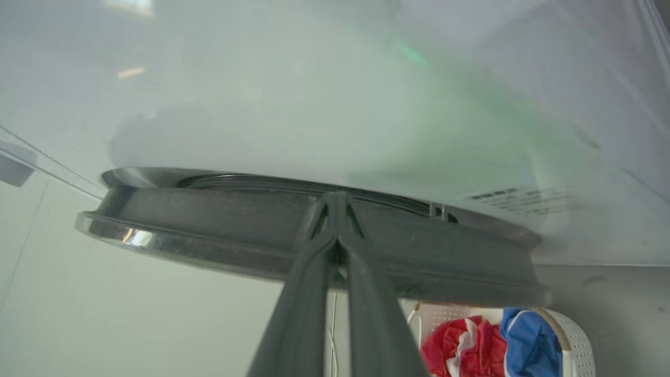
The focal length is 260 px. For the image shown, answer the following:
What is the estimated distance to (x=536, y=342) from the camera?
0.413 m

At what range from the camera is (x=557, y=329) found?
0.390 m

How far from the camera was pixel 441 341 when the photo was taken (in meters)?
0.575

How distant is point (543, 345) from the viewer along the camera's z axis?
40.8cm

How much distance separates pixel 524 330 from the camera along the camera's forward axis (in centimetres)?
42.3

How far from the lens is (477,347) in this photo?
0.523 m

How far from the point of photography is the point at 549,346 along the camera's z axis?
40.0cm

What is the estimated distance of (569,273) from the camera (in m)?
0.471

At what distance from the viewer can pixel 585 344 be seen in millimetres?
387
